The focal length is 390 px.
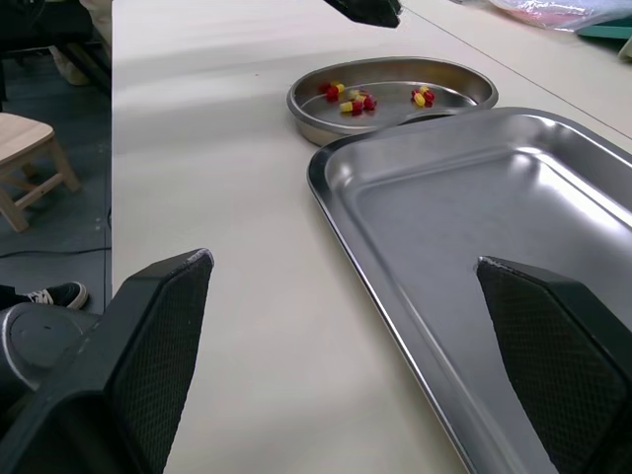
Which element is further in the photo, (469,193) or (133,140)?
(133,140)

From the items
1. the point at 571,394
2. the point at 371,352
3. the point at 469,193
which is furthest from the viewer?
the point at 469,193

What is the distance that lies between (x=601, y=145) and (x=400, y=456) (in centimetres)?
24.8

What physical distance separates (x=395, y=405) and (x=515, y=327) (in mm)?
89

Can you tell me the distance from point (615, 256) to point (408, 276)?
0.418ft

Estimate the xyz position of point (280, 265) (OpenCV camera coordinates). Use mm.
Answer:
(-18, 14, 211)

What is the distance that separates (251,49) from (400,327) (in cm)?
38.9

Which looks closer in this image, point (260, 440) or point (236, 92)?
point (260, 440)

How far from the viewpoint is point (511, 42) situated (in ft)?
1.514

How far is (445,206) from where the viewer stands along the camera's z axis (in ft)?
0.809

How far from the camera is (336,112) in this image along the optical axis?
0.337 meters

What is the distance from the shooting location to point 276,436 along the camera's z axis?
148 millimetres

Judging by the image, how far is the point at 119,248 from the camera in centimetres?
22.7

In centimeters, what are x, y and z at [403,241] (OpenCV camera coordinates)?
(5.2, 0.1, 22.4)

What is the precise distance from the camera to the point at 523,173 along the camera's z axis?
0.897 feet

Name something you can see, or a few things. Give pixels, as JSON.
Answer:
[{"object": "wooden stool", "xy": [30, 158]}]

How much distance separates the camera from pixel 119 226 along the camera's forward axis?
0.240 meters

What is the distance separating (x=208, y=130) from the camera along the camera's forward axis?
1.033 feet
